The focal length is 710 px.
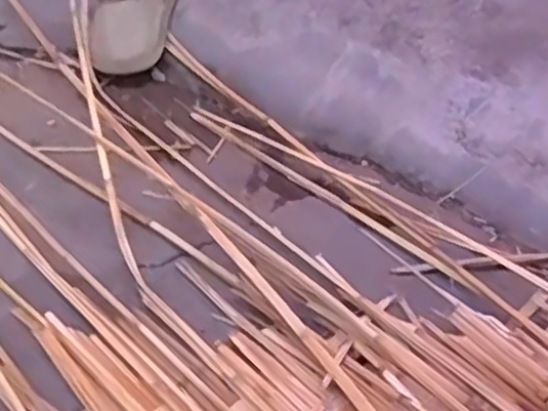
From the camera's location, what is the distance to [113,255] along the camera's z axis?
617 mm

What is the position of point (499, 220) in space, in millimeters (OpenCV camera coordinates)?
(226, 16, 703)

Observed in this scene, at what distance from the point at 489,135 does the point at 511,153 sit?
0.03 metres

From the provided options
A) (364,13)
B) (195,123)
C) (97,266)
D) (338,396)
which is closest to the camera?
(338,396)

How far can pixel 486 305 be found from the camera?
0.60m

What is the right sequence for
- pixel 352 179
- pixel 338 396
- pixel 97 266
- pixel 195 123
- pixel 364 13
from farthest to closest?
pixel 364 13 > pixel 195 123 > pixel 352 179 > pixel 97 266 > pixel 338 396

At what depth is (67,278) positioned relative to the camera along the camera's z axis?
595 millimetres

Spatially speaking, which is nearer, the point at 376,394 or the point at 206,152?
the point at 376,394

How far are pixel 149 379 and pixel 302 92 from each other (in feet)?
1.29

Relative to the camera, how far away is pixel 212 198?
27.37 inches

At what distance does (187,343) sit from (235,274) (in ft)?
0.27

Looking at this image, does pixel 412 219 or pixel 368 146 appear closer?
pixel 412 219

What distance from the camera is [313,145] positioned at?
77.8 cm

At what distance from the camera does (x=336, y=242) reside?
678 mm

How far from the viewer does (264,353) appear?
1.815 feet

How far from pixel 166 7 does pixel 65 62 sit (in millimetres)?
145

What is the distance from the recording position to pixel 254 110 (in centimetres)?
79.8

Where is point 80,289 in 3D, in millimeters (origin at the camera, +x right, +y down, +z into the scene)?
(-157, 69, 588)

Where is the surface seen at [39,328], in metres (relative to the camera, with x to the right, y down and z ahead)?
(-0.182, 0.096, 0.561)

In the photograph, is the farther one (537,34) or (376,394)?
(537,34)

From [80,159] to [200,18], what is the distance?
279mm

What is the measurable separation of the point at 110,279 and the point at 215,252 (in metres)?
0.09

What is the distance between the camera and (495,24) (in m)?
0.86
